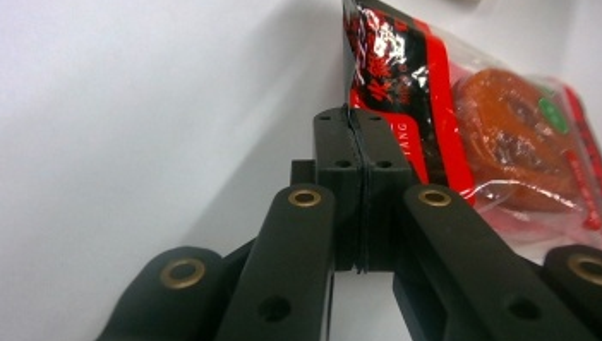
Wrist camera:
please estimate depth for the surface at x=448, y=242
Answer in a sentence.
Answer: The distance from the camera to the surface at x=448, y=242 is 6.2 centimeters.
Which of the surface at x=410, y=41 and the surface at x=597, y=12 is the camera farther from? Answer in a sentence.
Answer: When the surface at x=410, y=41 and the surface at x=597, y=12 are compared by camera distance, the farther is the surface at x=597, y=12.
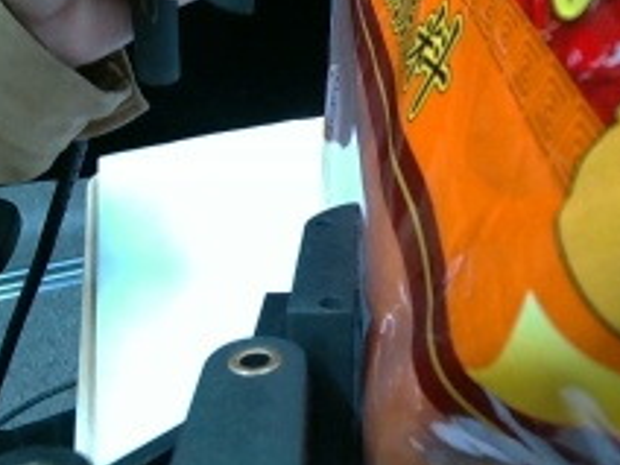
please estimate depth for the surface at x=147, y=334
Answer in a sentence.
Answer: The distance from the camera to the surface at x=147, y=334 is 42.3 centimeters.
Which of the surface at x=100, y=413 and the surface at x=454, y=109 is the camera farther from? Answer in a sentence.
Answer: When the surface at x=100, y=413 and the surface at x=454, y=109 are compared by camera distance, the farther is the surface at x=100, y=413.
